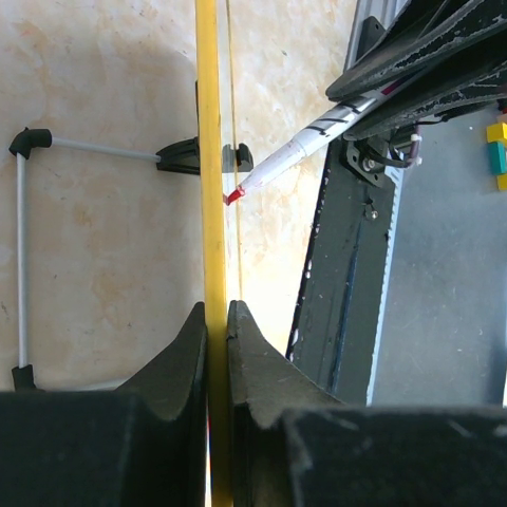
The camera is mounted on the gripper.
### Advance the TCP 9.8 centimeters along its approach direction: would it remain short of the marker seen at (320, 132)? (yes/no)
no

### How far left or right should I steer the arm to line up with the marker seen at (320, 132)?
Estimate: 3.8 centimeters right.

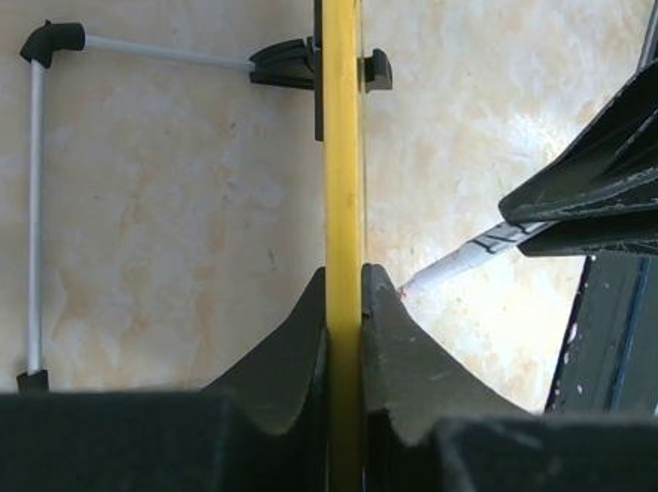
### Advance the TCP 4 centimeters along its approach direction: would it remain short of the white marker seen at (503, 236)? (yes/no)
yes

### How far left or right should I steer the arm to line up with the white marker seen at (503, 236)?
Estimate: 5.7 centimeters right.

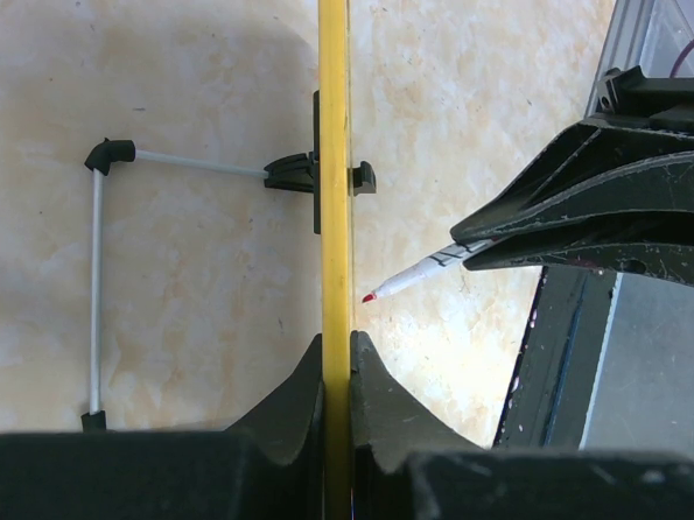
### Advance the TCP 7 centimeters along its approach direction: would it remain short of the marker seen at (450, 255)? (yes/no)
yes

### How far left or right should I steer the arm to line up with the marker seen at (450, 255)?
Estimate: 5.4 centimeters right.

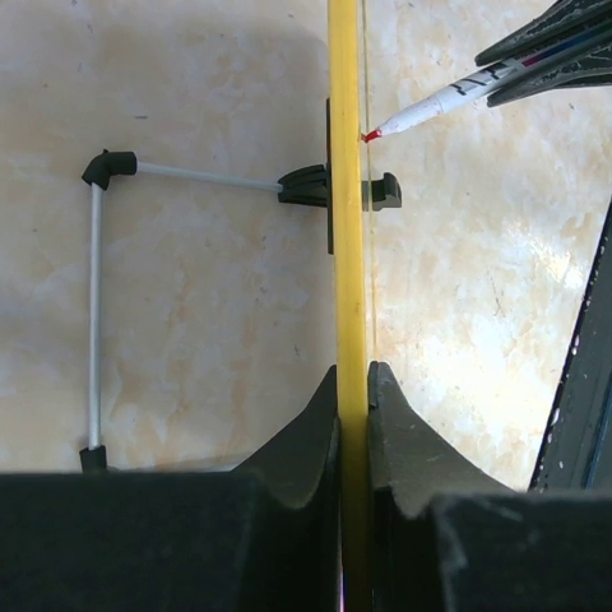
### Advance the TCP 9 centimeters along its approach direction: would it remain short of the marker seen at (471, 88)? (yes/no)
yes

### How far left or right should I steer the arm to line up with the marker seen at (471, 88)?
Estimate: 4.6 centimeters right.

